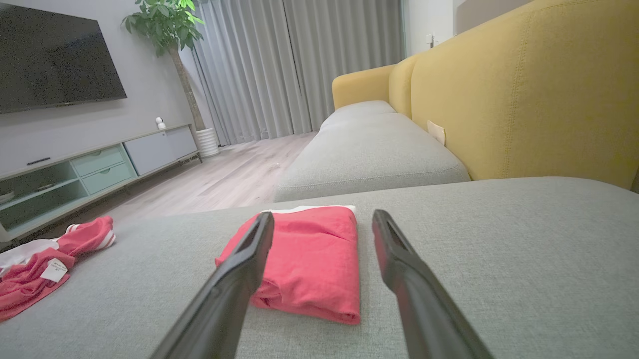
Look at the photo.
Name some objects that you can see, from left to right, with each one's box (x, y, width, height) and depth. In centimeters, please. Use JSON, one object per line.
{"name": "green gray tv cabinet", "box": [0, 125, 199, 117], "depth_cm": 162.5}
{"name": "yellow gray sofa", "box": [0, 56, 639, 303], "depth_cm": 23.3}
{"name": "green potted tree", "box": [122, 0, 97, 157], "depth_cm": 279.9}
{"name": "gray curtain", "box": [194, 0, 209, 145], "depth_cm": 363.4}
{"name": "folded red shirt", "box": [215, 206, 146, 119], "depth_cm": 23.2}
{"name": "yellow gray sofa", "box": [276, 0, 363, 200], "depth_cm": 46.2}

